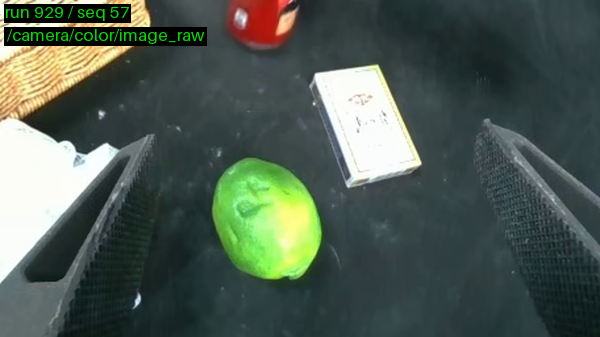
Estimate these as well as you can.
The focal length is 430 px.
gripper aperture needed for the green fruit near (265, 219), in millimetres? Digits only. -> 66
